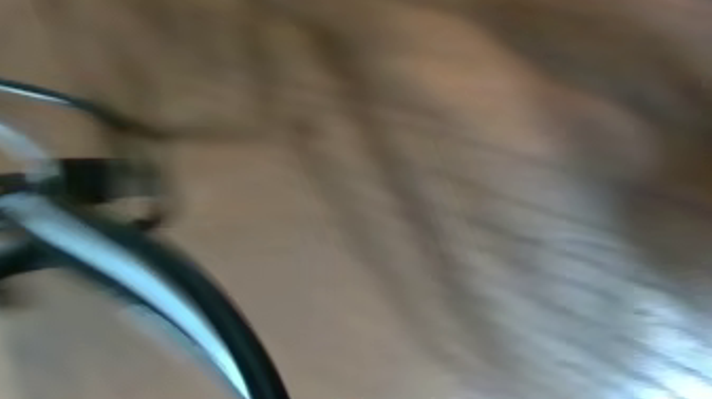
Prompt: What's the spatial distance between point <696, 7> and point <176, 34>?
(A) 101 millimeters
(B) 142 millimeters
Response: B

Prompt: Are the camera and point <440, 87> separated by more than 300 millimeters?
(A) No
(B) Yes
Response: A

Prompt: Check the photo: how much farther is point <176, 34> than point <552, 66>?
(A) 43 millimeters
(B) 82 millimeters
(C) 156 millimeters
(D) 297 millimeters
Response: B

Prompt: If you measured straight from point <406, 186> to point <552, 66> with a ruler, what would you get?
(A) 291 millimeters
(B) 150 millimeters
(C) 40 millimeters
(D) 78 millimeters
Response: C

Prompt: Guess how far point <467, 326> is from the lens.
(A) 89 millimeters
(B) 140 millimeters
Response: B

